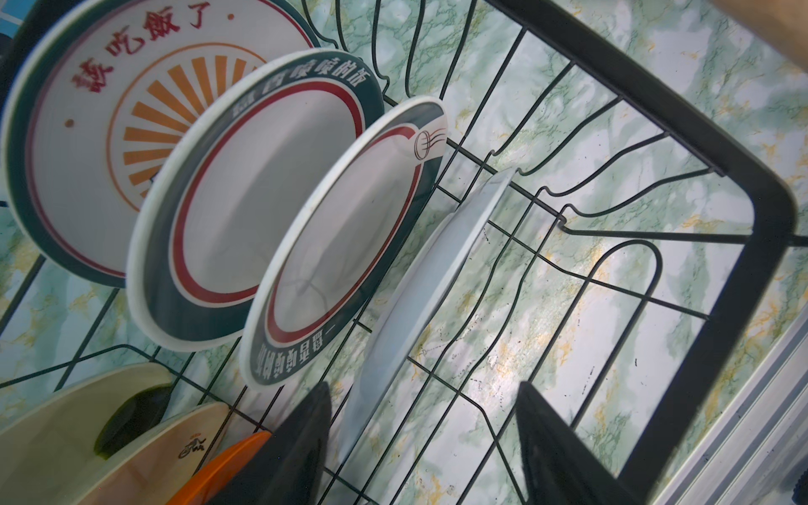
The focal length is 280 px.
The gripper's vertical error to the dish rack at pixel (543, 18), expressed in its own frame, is 4.4 inches up.
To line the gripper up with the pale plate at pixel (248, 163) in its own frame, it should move 3.1 inches to the left and 2.2 inches up.
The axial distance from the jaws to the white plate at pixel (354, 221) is 3.9 inches.
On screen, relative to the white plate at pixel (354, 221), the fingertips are lower.
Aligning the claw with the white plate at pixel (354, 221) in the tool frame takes 1.5 inches to the left and 0.6 inches up.
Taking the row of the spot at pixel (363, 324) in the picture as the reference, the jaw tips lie below it.
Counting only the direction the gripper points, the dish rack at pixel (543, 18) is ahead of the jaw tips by 3.3 inches.
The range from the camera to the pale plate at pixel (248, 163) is 5.1 inches.
